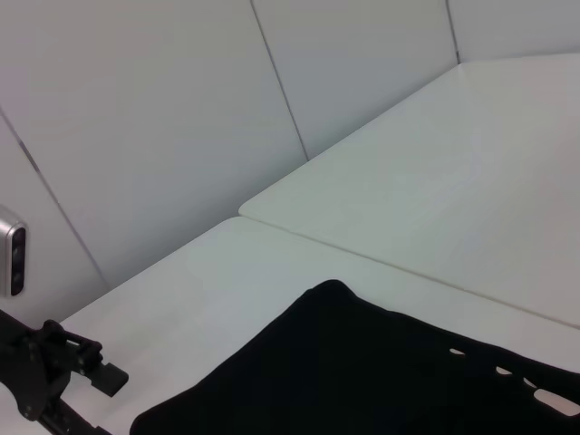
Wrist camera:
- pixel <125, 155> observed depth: 80.9 cm.
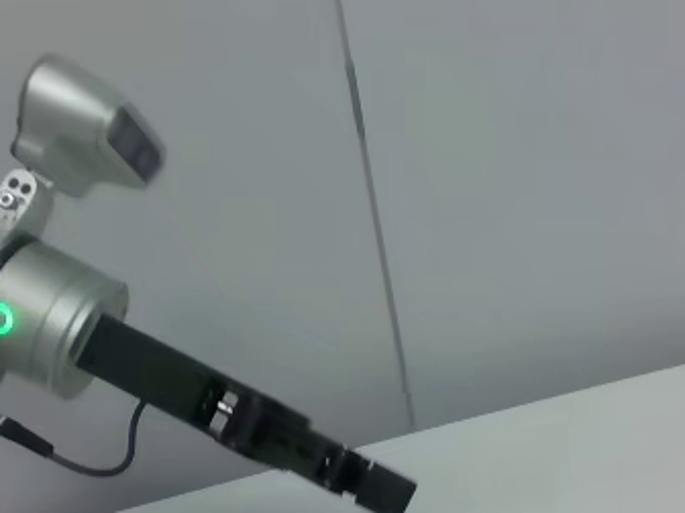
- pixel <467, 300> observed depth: 82.1 cm.
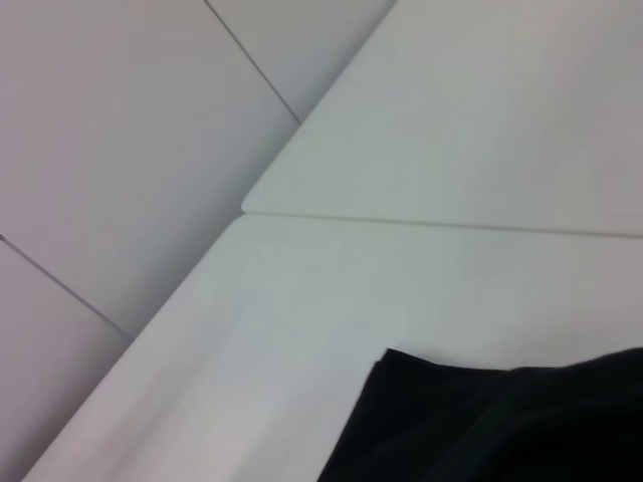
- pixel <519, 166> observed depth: 52.7 cm.
